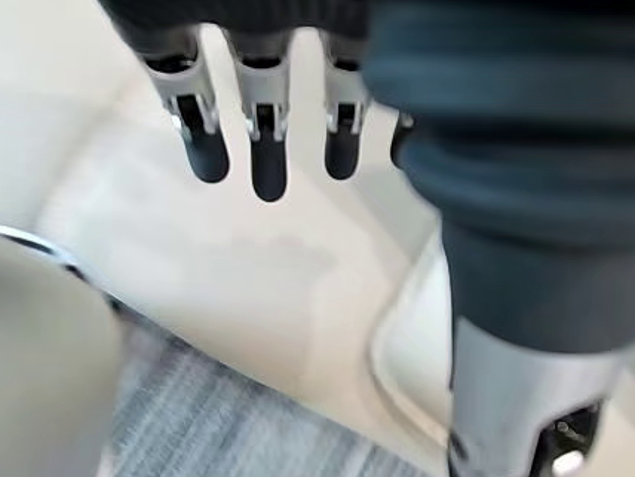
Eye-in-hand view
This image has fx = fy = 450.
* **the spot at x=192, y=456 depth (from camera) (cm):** 57.6
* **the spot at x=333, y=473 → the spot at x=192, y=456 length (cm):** 21.3
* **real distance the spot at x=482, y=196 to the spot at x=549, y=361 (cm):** 2.6
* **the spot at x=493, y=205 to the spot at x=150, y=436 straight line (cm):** 61.0
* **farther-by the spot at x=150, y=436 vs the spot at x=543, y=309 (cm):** 49.9
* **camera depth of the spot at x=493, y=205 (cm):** 5.8
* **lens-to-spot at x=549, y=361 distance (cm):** 6.4
